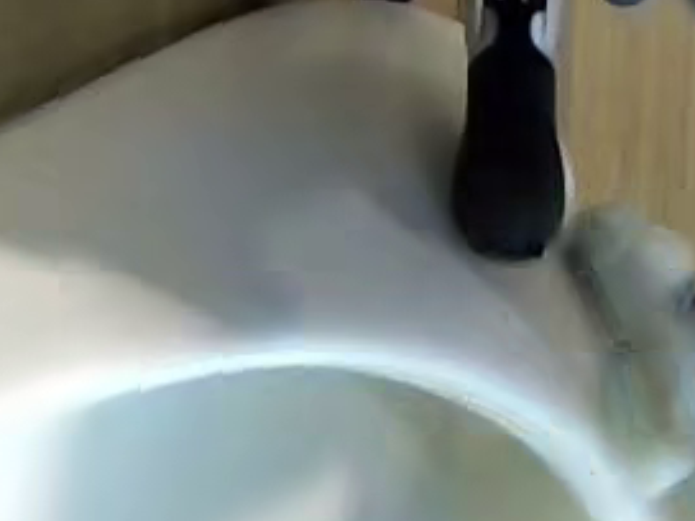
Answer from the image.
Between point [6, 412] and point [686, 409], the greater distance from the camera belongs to point [686, 409].
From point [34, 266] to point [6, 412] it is 19 millimeters.
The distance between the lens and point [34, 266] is 104 millimeters.
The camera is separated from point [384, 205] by 120 millimeters.
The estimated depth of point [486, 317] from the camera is 111 millimeters.
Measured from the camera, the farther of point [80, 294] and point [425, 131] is point [425, 131].
